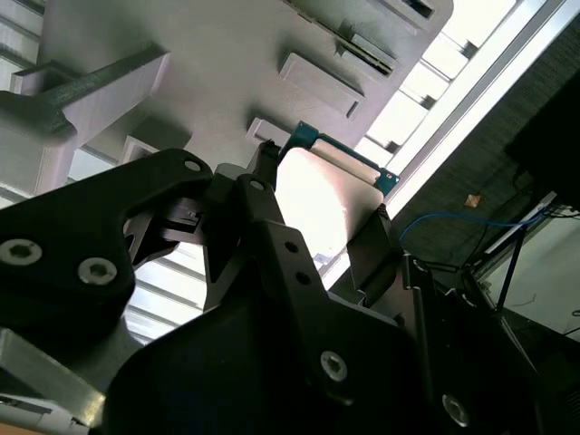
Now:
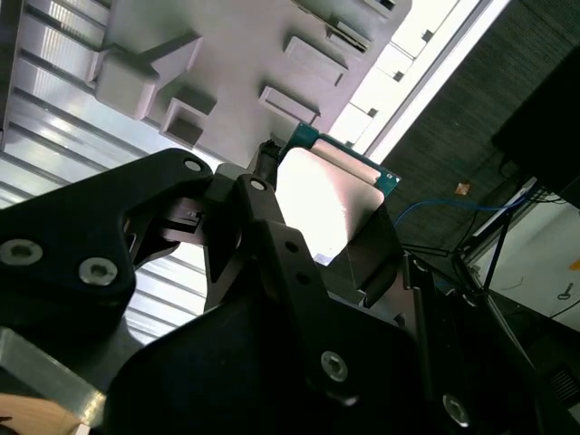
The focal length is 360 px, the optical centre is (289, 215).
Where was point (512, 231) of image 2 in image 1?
[526, 245]
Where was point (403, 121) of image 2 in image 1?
[433, 159]
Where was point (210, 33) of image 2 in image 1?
[181, 47]
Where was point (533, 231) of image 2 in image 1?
[548, 246]
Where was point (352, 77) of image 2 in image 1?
[369, 106]
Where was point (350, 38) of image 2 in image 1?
[369, 56]
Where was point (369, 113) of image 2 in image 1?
[388, 148]
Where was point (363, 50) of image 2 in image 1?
[387, 72]
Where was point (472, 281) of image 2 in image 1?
[482, 296]
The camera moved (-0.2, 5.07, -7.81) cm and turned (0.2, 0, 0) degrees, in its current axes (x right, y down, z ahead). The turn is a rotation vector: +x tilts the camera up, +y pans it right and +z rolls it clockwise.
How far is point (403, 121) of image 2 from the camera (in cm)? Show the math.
Same point in image 1: (433, 159)
Lens distortion: small
With the camera's turn undone = (433, 159) rotated by (-0.2, 0, 0) degrees = (433, 160)
Shift in y = 160 - 121 = 39 px
Pixels from centre = 160 - 215 = -55 px
Depth = (focal length * move down - pixels from centre * move ahead) / shift = (360 * 5.07 - (-55) * (-7.81)) / 39 = (1825.2 - 429.55) / 39 = 1395.65 / 39 = 35.8 cm
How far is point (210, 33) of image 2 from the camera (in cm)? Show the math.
Same point in image 1: (181, 47)
Lens distortion: small
With the camera's turn undone = (181, 47) rotated by (-0.2, 0, 0) degrees = (181, 49)
Shift in x = 181 - 210 = -29 px
Pixels from centre = 181 - 289 = -108 px
Depth = (focal length * move right - pixels from centre * move ahead) / shift = (360 * (-0.2) - (-108) * (-7.81)) / (-29) = (-72 - 843.48) / (-29) = -915.48 / (-29) = 31.6 cm
